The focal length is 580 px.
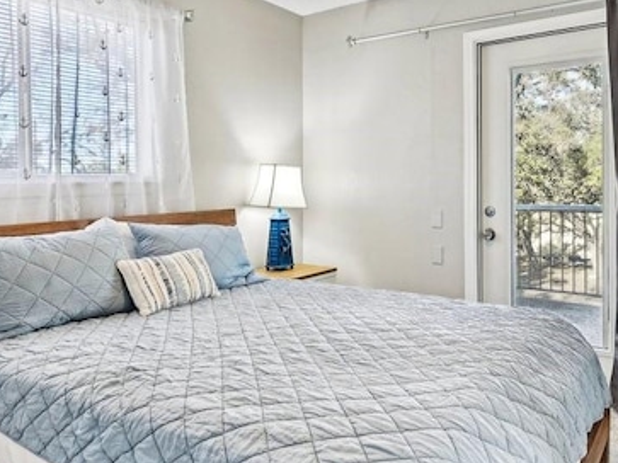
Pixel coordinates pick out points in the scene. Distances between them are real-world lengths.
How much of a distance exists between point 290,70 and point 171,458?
3278mm

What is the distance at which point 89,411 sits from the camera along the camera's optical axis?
1555 millimetres

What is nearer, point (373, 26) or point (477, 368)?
point (477, 368)

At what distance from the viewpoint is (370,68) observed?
12.7ft

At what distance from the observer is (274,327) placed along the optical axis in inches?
84.9

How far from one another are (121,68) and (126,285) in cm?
120

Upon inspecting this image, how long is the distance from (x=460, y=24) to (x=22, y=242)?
8.72 feet

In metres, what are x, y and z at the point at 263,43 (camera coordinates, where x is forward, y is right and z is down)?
(3.91, -0.31, -1.30)

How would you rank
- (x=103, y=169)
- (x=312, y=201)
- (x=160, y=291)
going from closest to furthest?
(x=160, y=291), (x=103, y=169), (x=312, y=201)

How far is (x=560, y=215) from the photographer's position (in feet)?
10.6

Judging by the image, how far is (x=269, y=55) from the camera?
3.96 meters

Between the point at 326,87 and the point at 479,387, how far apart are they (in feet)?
9.90

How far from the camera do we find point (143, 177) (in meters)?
3.13

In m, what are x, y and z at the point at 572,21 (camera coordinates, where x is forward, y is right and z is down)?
(3.00, 1.45, -1.15)

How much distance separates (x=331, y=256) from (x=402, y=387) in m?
2.70

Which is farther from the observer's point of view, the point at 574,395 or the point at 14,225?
the point at 14,225

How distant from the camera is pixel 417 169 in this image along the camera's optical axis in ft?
12.2

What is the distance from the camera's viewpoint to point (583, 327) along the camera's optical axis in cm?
321

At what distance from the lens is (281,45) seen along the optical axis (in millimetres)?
4067

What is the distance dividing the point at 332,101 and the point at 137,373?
282 centimetres

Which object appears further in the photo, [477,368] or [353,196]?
[353,196]

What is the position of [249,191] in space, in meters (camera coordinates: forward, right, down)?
(3.87, -0.39, -0.27)

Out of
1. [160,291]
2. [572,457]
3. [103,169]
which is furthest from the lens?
[103,169]
